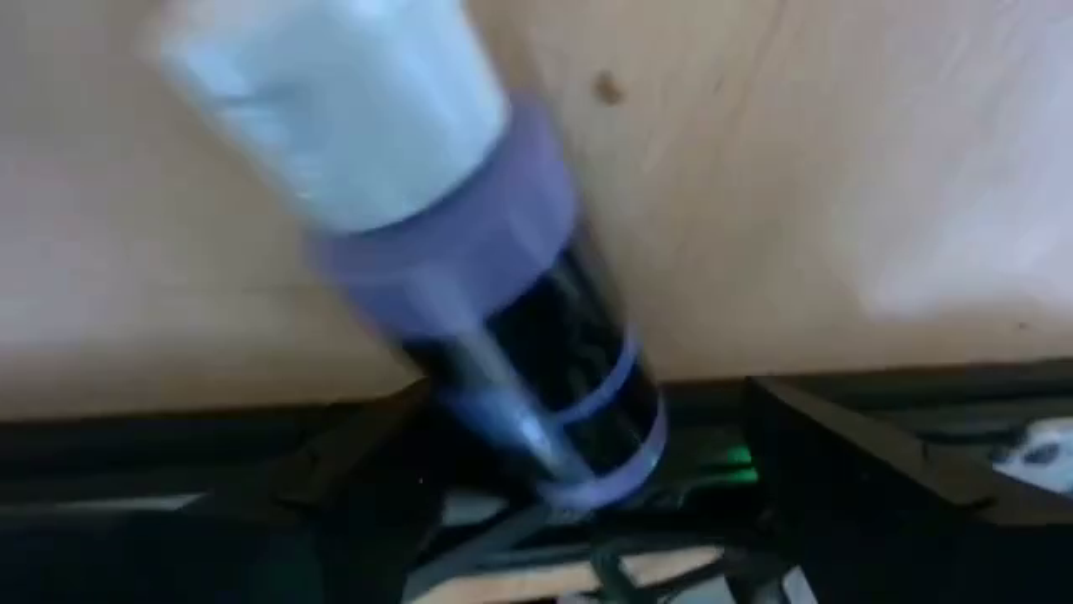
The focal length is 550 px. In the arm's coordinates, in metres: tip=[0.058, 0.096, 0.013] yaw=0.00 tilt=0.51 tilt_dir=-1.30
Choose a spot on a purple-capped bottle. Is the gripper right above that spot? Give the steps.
Purple-capped bottle: pixel (453, 245)
Spot straight below the gripper: (591, 397)
Offset right in the image ≈ -0.022 m
Offset up in the image ≈ 0.051 m
Image right, in the arm's axes = (cos(yaw), sin(yaw)) = (cos(0.00), sin(0.00)) = (1.000, 0.000)
Image up, in the arm's axes = (-sin(yaw), cos(yaw)) = (0.000, 1.000)
Move = offset right × image right + offset up × image up = -0.022 × (1.000, 0.000) + 0.051 × (0.000, 1.000) = (-0.022, 0.051) m
New position = tip + move = (0.058, 0.096) + (-0.022, 0.051) = (0.036, 0.147) m
Distance to move = √((-0.022)² + 0.051²) = 0.056 m
Lined up (within 0.02 m)? 0.056 ≥ 0.02, so no
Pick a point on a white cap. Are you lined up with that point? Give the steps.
White cap: pixel (347, 86)
Spot straight below the gripper: (591, 397)
Offset right in the image ≈ -0.030 m
Offset up in the image ≈ 0.068 m
Image right, in the arm's axes = (cos(yaw), sin(yaw)) = (cos(0.00), sin(0.00)) = (1.000, 0.000)
Image up, in the arm's axes = (-sin(yaw), cos(yaw)) = (0.000, 1.000)
Move = offset right × image right + offset up × image up = -0.030 × (1.000, 0.000) + 0.068 × (0.000, 1.000) = (-0.030, 0.068) m
New position = tip + move = (0.058, 0.096) + (-0.030, 0.068) = (0.028, 0.164) m
Distance to move = √((-0.030)² + 0.068²) = 0.074 m
Lined up (within 0.02 m)? 0.074 ≥ 0.02, so no
